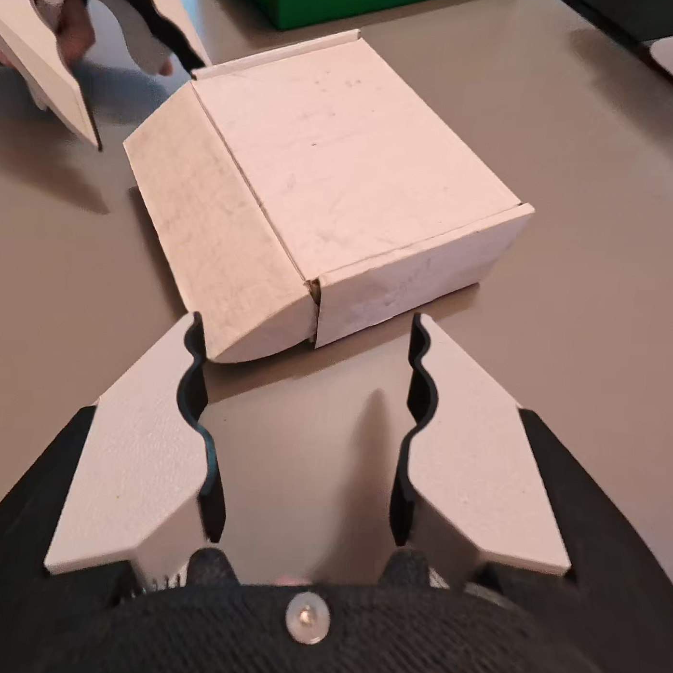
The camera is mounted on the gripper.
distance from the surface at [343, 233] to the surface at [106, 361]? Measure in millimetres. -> Best guess: 128mm.
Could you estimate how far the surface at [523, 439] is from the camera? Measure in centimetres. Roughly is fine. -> Somewhere near 8cm.
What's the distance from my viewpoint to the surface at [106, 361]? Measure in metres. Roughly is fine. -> I'd estimate 0.18m.
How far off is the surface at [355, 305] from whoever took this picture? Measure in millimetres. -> Maybe 172mm.
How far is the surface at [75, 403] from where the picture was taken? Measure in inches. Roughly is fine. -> Looks like 7in.
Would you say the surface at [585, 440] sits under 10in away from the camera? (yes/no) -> Yes.
